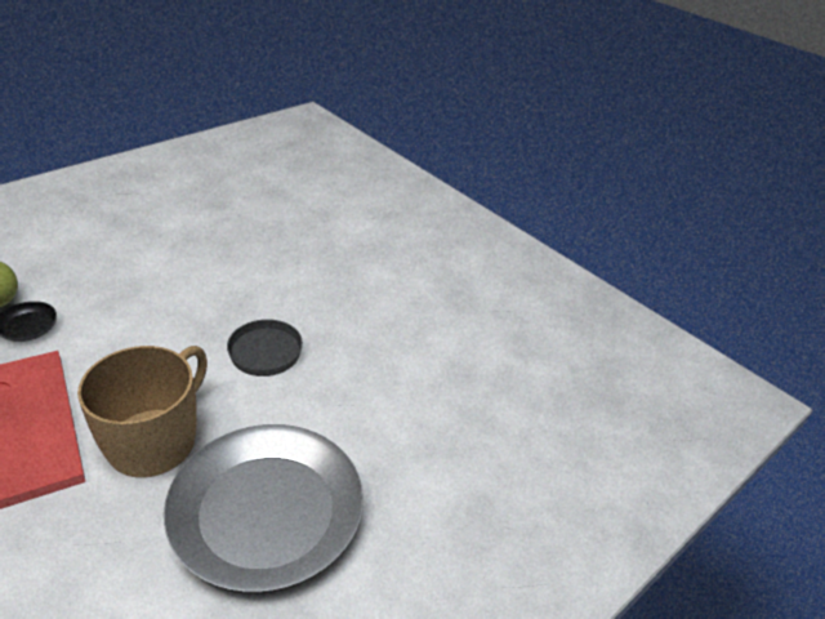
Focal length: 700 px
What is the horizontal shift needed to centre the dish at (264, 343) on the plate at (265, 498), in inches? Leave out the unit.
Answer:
8.2
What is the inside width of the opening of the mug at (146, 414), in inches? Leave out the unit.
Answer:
3.6
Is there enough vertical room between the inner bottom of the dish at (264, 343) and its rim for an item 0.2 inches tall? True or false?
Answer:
true
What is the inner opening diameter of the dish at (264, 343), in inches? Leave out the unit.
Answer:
3.1
